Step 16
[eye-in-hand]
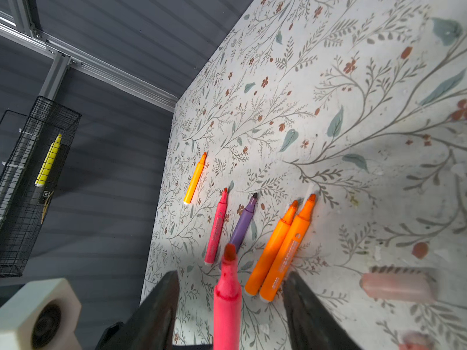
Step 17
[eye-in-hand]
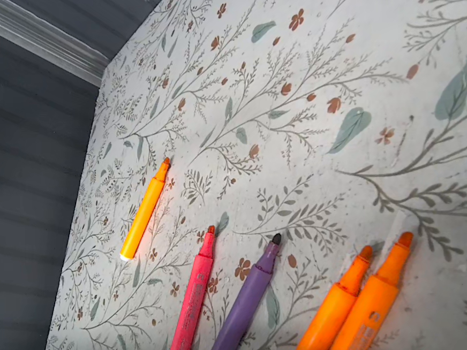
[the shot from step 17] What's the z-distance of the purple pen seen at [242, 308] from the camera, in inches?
About 9.6 inches.
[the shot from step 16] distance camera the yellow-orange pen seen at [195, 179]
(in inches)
It's 17.4 inches away.
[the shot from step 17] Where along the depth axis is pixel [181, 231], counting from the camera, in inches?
It's 13.9 inches away.
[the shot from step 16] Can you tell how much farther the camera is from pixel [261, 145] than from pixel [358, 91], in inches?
That's about 4.0 inches.
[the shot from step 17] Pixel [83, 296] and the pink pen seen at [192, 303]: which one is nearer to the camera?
The pink pen seen at [192, 303] is the nearer one.
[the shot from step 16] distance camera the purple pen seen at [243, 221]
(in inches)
Roughly 10.8 inches.
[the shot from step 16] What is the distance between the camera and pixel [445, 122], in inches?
Somewhere near 5.4 inches.
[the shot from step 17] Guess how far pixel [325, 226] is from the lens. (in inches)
The depth is 9.0 inches.
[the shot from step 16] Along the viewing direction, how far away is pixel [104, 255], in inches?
I'd estimate 23.5 inches.
